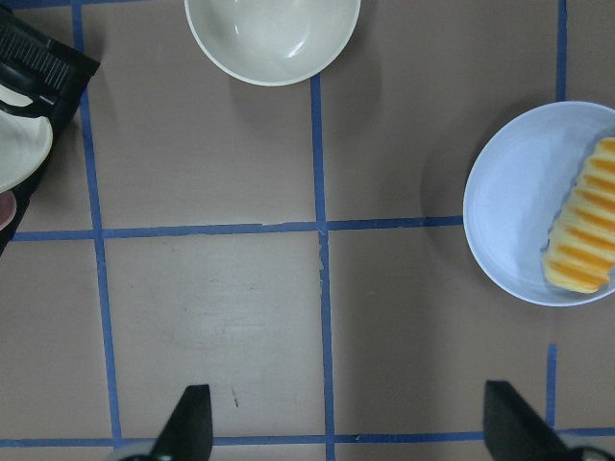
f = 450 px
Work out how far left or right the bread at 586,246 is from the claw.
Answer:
right: 24.7 centimeters
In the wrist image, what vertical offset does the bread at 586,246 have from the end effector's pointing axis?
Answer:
up: 1.5 centimeters
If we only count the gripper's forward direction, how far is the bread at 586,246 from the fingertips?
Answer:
approximately 26.5 centimeters
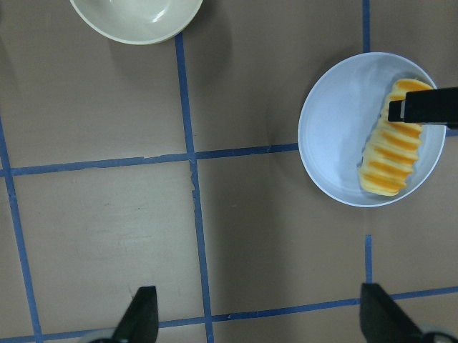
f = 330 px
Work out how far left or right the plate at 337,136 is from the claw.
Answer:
right: 13.0 centimeters
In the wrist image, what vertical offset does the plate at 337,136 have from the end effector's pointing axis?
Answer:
up: 7.4 centimeters
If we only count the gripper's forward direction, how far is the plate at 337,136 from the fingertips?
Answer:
approximately 30.2 centimeters
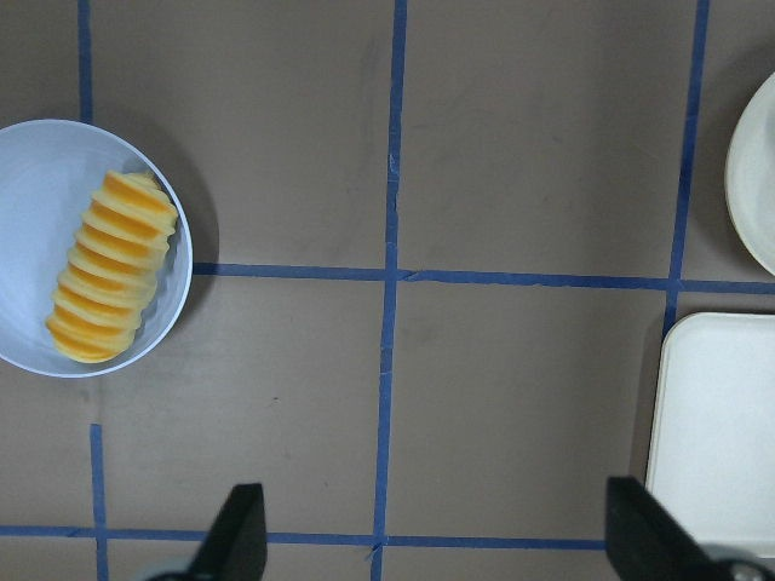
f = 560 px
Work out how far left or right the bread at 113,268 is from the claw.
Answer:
left: 21.9 centimeters
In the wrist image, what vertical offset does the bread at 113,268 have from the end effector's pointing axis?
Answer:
up: 4.5 centimeters
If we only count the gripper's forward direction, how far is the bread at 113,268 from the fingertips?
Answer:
approximately 26.6 centimeters
